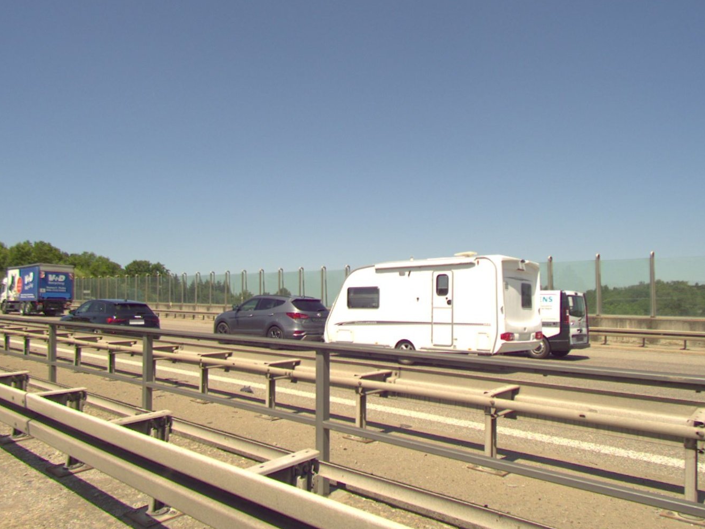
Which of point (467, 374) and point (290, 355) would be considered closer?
point (467, 374)

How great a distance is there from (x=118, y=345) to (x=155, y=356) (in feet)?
5.44

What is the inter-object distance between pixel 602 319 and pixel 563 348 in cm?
91

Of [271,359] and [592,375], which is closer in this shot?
[592,375]

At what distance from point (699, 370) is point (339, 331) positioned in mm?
9131

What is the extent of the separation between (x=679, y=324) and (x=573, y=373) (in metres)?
10.7

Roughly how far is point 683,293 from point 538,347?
1284cm

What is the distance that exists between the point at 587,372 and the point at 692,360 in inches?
276

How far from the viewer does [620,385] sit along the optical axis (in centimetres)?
982

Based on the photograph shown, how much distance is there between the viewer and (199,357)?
734 centimetres

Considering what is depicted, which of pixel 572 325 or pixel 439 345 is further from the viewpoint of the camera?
pixel 439 345

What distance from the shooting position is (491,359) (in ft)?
36.9

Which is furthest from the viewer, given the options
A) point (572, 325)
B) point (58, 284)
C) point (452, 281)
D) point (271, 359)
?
point (58, 284)

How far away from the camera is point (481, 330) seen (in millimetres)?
11360

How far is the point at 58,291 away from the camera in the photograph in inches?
1558

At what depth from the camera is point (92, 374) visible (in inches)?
371

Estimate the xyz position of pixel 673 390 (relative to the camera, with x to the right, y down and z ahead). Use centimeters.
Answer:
(571, 219, 945)

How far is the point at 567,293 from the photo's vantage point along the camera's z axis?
10.2 meters

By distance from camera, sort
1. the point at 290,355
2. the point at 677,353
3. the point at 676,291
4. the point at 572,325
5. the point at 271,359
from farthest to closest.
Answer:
the point at 676,291 → the point at 677,353 → the point at 290,355 → the point at 271,359 → the point at 572,325

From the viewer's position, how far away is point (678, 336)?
18.9m

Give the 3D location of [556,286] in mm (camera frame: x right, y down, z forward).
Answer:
(3990, 425, 10401)

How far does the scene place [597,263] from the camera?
32.6 feet

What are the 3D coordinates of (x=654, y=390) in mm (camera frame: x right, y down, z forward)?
(5395, 2197, 9478)
